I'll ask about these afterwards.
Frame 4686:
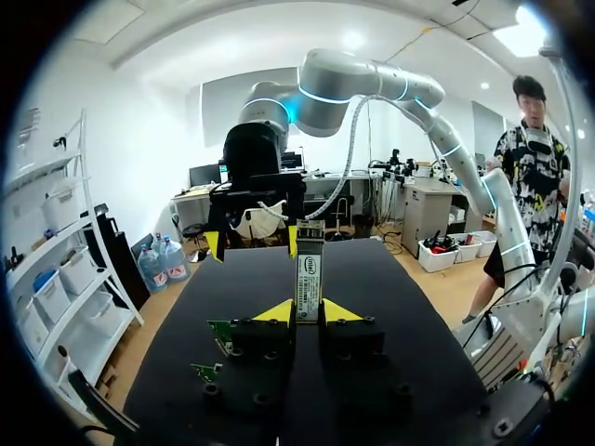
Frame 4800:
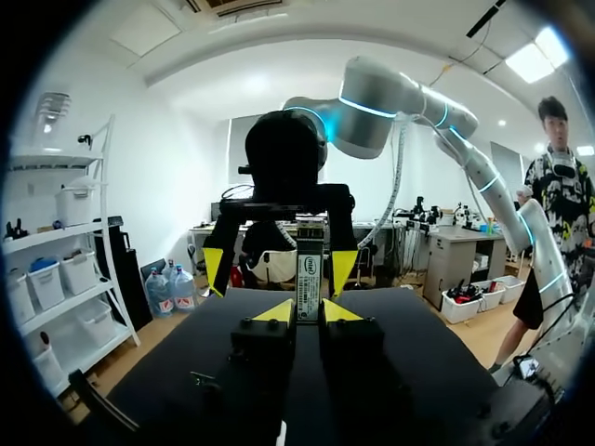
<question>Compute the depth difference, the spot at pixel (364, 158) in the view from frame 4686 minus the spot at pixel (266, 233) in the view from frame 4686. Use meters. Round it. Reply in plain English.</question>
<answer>The distance from the camera to the spot at pixel (364, 158) in the view from frame 4686 minus the distance to the spot at pixel (266, 233) in the view from frame 4686 comes out to 1.0 m.</answer>
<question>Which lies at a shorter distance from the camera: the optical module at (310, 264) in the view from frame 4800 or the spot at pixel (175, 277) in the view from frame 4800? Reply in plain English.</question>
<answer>Of the optical module at (310, 264) in the view from frame 4800 and the spot at pixel (175, 277) in the view from frame 4800, the camera is closer to the optical module at (310, 264) in the view from frame 4800.</answer>
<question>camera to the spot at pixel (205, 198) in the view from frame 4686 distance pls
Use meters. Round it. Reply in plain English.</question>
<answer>The spot at pixel (205, 198) in the view from frame 4686 has a depth from the camera of 3.1 m.</answer>
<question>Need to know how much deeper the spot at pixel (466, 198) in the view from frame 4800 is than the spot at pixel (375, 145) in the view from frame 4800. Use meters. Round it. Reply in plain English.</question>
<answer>The difference in camera distance, the spot at pixel (466, 198) in the view from frame 4800 minus the spot at pixel (375, 145) in the view from frame 4800, is 2.3 m.</answer>
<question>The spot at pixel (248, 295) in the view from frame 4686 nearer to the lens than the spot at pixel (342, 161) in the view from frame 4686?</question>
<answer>Yep.</answer>
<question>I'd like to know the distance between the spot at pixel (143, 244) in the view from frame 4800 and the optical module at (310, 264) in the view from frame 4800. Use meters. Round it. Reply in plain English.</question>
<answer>Straight-line distance, the spot at pixel (143, 244) in the view from frame 4800 to the optical module at (310, 264) in the view from frame 4800: 2.4 m.</answer>
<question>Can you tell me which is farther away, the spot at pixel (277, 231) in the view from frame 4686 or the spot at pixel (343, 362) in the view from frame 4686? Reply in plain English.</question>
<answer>Between the spot at pixel (277, 231) in the view from frame 4686 and the spot at pixel (343, 362) in the view from frame 4686, the one lying at greater depth is the spot at pixel (277, 231) in the view from frame 4686.</answer>
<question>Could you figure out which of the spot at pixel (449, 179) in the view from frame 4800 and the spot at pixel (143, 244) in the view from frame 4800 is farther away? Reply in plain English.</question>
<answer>Of the spot at pixel (449, 179) in the view from frame 4800 and the spot at pixel (143, 244) in the view from frame 4800, the more remote from the camera is the spot at pixel (449, 179) in the view from frame 4800.</answer>
